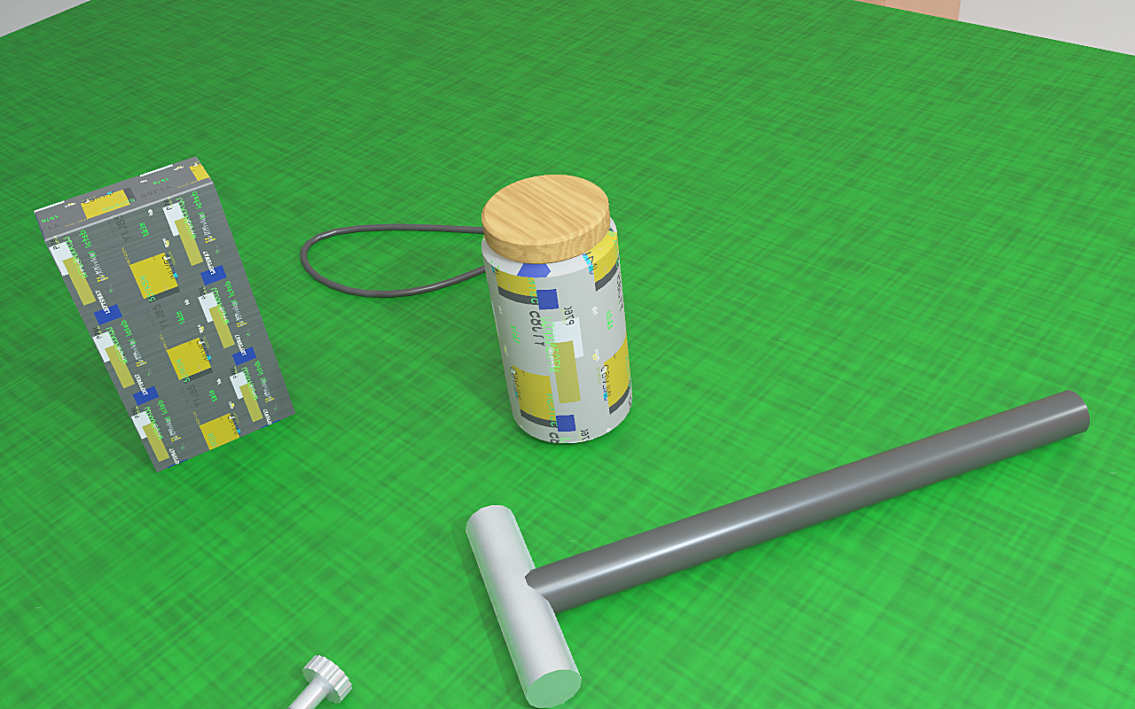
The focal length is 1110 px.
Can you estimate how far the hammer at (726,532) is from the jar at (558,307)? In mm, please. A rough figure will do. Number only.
144
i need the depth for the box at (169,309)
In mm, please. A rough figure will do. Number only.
618
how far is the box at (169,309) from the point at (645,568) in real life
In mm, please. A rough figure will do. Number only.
299
